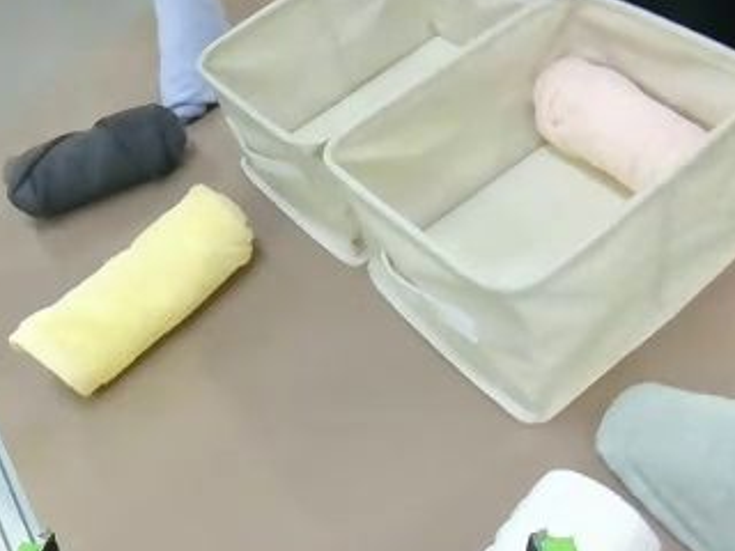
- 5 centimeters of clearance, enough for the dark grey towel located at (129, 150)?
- No.
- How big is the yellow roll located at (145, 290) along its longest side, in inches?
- ~8.5 inches.
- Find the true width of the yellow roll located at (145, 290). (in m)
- ~0.081 meters.
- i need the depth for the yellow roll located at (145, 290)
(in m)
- ~0.711 meters.
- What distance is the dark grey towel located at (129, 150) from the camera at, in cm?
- ~86.0 centimeters.
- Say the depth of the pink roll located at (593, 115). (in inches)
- ~24.8 inches.
